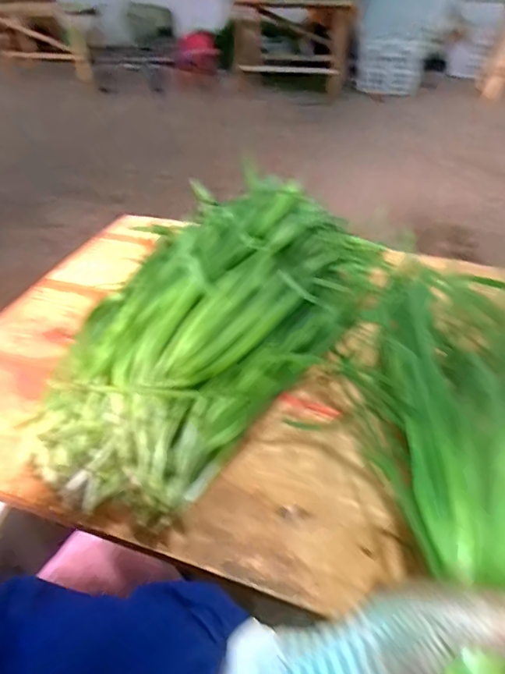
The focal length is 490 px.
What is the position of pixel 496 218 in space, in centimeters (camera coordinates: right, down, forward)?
(117.6, -57.4, 234.8)

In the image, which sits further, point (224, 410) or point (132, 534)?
point (224, 410)

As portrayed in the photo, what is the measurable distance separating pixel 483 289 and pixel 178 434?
40.1 centimetres

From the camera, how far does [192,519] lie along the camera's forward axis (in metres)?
0.344

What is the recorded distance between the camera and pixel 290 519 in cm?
34.4

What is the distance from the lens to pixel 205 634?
0.777 feet

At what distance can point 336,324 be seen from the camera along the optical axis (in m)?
0.498

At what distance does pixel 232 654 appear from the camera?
0.231m

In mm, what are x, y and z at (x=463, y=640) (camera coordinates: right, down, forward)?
(93, 134, 215)

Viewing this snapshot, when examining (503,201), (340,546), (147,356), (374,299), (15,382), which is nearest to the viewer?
(340,546)

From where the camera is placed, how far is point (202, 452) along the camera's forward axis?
362mm

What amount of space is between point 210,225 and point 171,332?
0.150 meters

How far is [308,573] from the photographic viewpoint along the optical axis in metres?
0.314

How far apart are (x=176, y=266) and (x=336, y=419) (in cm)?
20.6

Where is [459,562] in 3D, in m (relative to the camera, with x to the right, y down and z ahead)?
(0.105, 0.114, 0.247)

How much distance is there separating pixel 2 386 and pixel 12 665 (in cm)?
29.3

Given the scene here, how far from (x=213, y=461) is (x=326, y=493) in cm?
8.9

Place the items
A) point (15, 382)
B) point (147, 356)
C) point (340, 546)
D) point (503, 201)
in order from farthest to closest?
point (503, 201)
point (15, 382)
point (147, 356)
point (340, 546)

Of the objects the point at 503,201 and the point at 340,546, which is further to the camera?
the point at 503,201

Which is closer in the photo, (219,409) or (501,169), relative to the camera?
(219,409)

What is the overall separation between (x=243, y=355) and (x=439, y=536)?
8.12 inches

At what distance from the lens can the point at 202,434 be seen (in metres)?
0.362

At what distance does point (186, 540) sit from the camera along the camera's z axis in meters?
0.333
